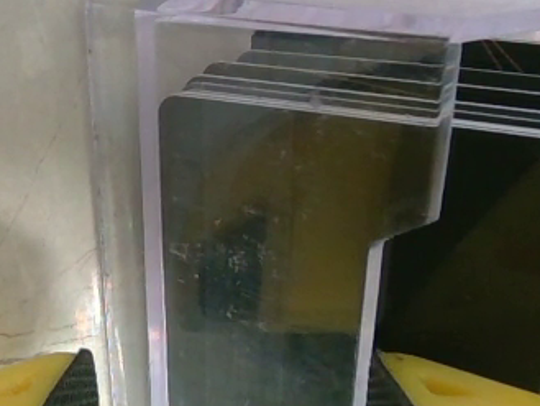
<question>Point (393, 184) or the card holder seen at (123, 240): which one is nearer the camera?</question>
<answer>Point (393, 184).</answer>
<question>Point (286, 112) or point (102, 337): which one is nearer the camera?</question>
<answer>Point (286, 112).</answer>
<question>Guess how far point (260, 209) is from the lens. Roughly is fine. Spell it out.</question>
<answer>Nine centimetres.</answer>
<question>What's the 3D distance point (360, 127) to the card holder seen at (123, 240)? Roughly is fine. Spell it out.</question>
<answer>Five centimetres.</answer>
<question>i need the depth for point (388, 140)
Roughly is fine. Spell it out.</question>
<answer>Eight centimetres.</answer>
